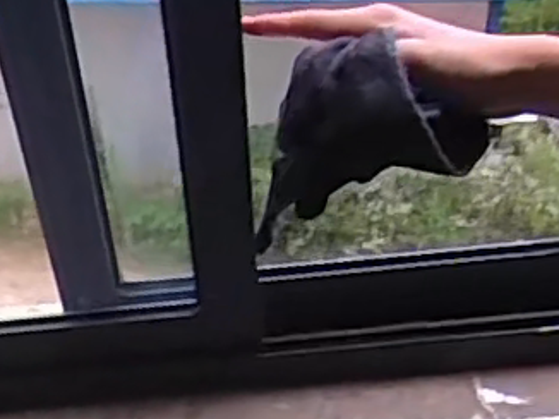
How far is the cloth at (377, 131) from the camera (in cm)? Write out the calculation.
Edges: (257, 229), (490, 137)
Real size ≈ 15.3 cm
Apparent size = √((490 − 257)² + (229 − 137)²) = 251 px
Focal length ≈ 960 px
Distance = focal length × real size / apparent size = 960 × 15.3 / 251 = 58.5 cm
